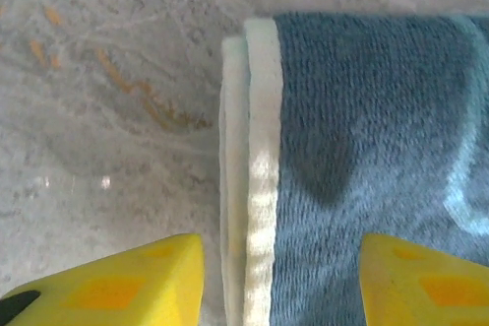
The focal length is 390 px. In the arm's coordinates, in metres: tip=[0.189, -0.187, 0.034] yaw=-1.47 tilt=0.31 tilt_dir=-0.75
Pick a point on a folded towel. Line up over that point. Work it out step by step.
Folded towel: at (399, 168)
Where the gripper would land: (278, 247)
Error right in the picture ≈ 0.030 m
Error up in the picture ≈ 0.019 m
Picture right, in the arm's axes = (cos(yaw), sin(yaw)) = (cos(-1.47), sin(-1.47)) = (0.101, -0.995)
Picture up, in the arm's axes = (-sin(yaw), cos(yaw)) = (0.995, 0.101)
Move = error right × picture right + error up × picture up = 0.030 × (0.101, -0.995) + 0.019 × (0.995, 0.101) = (0.022, -0.028) m
New position = tip + move = (0.189, -0.187) + (0.022, -0.028) = (0.211, -0.215) m
Length of the move = √(0.022² + (-0.028)²) = 0.036 m
Lined up before moving (within 0.02 m)? 0.036 ≥ 0.02, so no
